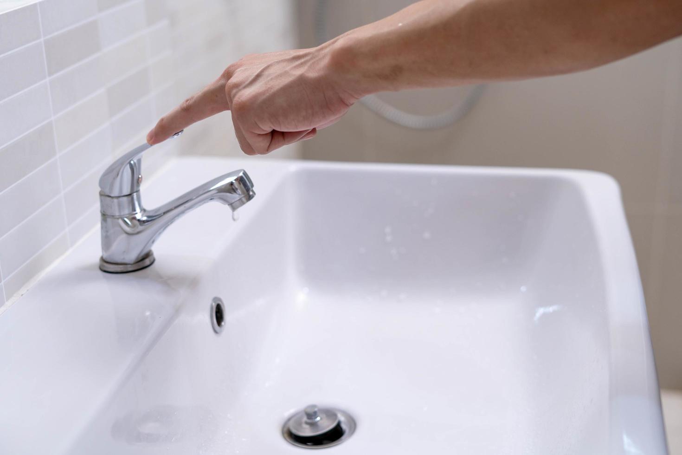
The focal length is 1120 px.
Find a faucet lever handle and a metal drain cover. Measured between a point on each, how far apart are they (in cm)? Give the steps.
Faucet lever handle: pixel (125, 172), depth: about 94.1 cm
Metal drain cover: pixel (318, 427), depth: about 99.0 cm
Gap across the image: about 27.4 cm
Depth gap = 99.0 - 94.1 = 4.9 cm
Straight-line distance = sqrt(gap across the image^2 + depth gap^2) = sqrt(27.4^2 + 4.9^2) = 27.8 cm
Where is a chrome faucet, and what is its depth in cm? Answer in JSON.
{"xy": [150, 224], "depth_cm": 95.5}
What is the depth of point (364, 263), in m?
1.216
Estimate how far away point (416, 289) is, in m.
1.202
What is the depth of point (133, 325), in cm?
88.8
